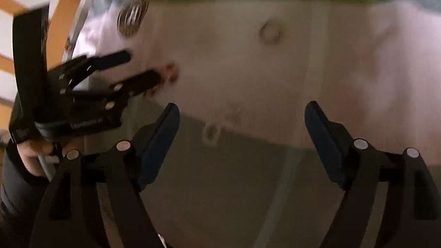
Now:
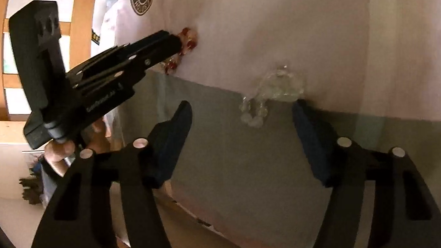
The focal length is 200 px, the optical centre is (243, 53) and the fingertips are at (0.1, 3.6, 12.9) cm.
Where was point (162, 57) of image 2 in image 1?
[144, 88]
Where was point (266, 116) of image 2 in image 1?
[220, 140]
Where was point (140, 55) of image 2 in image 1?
[125, 85]
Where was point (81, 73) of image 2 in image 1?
[64, 78]
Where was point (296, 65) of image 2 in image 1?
[246, 107]
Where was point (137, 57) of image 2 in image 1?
[123, 88]
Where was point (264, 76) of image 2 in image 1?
[223, 111]
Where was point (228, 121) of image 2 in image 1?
[191, 140]
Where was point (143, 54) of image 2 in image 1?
[128, 84]
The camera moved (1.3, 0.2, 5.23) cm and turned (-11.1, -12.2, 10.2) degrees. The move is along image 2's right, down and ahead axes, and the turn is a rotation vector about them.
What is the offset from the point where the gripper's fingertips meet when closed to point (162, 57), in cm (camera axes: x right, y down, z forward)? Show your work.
Same point in image 1: (144, 88)
Lens distortion: too large to triangulate
Depth ≈ 17.1 cm
Right of the camera ≈ -7.3 cm
Down from the camera ≈ 0.4 cm
From the fingertips = (right, down, depth) - fingertips = (-7.3, 0.4, 17.1) - (0.1, 3.6, 12.9) = (-7.4, -3.2, 4.2) cm
Between the fingers? no
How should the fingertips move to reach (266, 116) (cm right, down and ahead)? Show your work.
Same point in image 1: (220, 140)
Lens distortion: too large to triangulate
Depth ≈ 13.1 cm
Right of the camera ≈ 1.6 cm
Down from the camera ≈ 4.3 cm
From the fingertips = (right, down, depth) - fingertips = (1.6, 4.3, 13.1) - (0.1, 3.6, 12.9) = (1.5, 0.7, 0.2) cm
Between the fingers? yes
